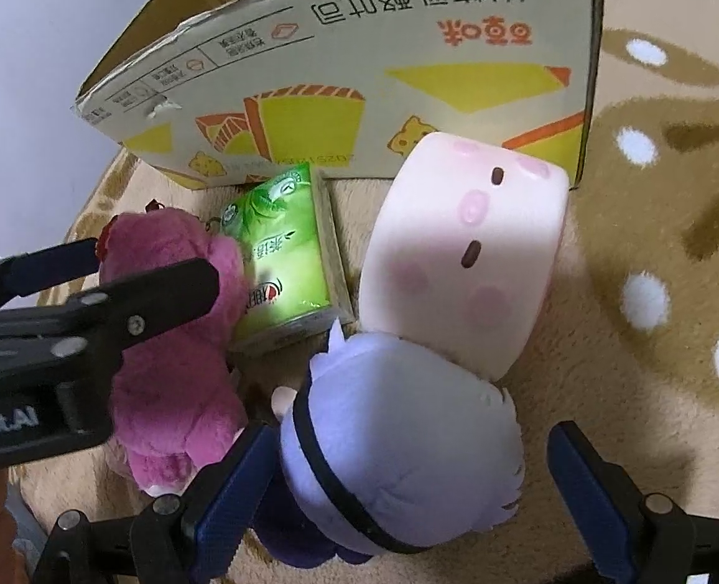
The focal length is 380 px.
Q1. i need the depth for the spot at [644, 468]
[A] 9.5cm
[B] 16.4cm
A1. [A] 9.5cm

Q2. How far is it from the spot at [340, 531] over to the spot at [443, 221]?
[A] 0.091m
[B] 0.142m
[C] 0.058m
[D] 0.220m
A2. [A] 0.091m

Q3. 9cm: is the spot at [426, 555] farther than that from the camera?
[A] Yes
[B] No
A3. [A] Yes

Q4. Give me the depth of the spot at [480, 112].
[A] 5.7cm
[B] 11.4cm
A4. [B] 11.4cm

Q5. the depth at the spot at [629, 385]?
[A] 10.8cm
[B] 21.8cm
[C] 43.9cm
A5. [A] 10.8cm

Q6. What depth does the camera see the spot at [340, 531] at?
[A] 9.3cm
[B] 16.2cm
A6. [A] 9.3cm

